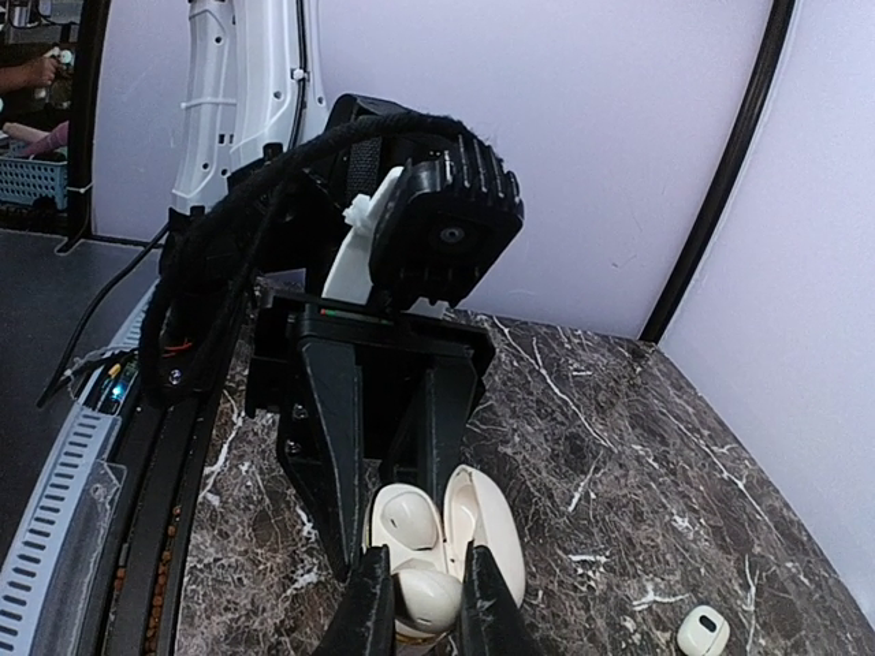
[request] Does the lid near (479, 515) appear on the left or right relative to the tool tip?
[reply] It's right for the lid near (479, 515).
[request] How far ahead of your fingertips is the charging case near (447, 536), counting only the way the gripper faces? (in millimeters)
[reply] 19mm in the pointing direction.
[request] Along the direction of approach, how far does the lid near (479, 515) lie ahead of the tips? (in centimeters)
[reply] The lid near (479, 515): 1.9cm.
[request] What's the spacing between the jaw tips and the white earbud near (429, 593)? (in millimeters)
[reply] Approximately 18mm.
